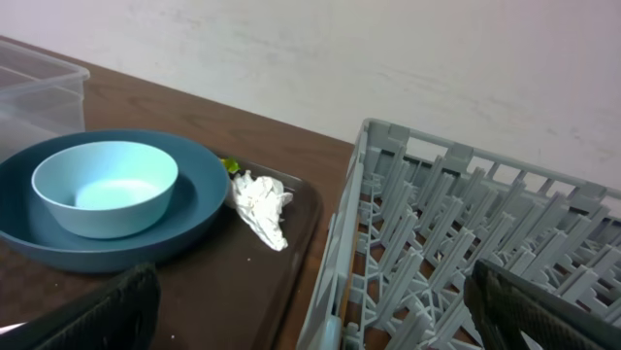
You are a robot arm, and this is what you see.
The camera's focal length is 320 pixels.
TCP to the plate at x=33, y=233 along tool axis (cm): 15
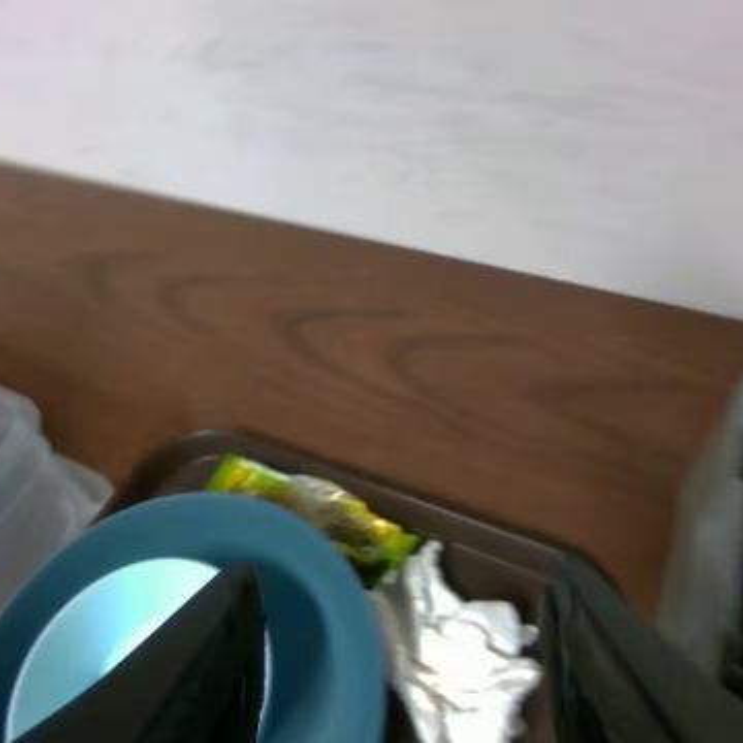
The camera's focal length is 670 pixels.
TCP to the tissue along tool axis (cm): 15
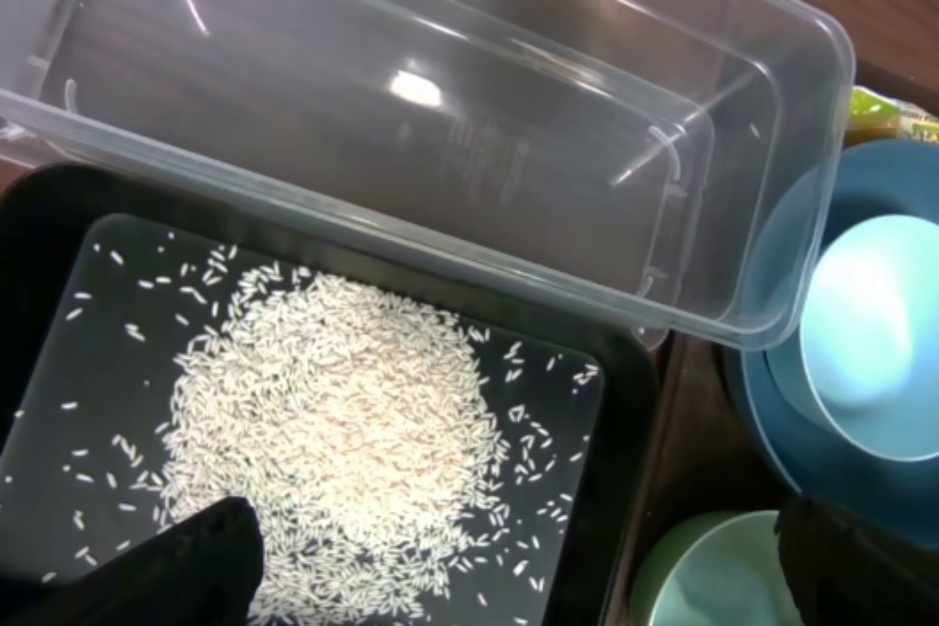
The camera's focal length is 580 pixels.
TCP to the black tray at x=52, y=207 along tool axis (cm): 16
